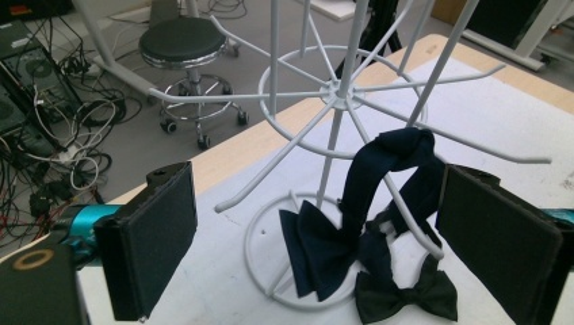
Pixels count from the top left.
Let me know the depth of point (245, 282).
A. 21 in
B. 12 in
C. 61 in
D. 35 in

B

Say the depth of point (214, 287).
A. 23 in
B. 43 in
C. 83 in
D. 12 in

D

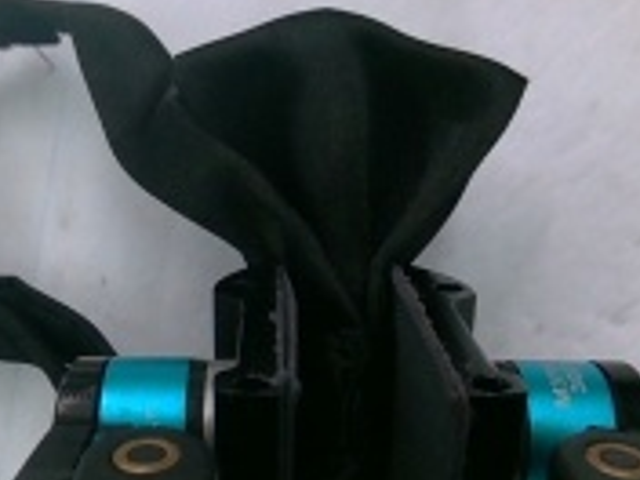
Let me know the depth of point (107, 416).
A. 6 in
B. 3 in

B

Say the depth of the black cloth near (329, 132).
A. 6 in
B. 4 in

B

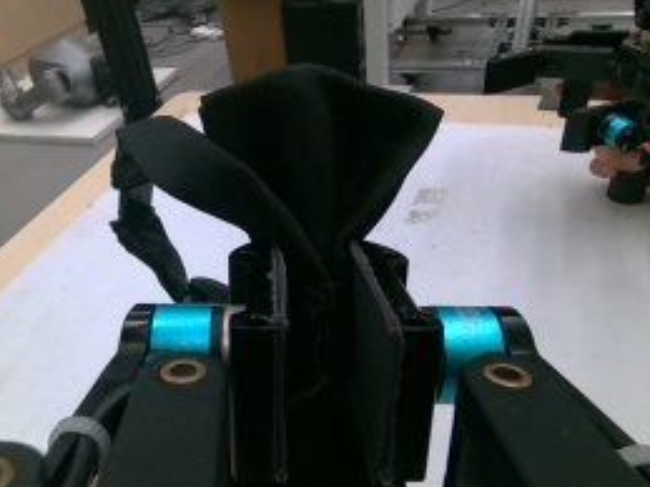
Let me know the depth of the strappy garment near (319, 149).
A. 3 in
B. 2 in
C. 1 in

A

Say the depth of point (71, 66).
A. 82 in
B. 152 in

A

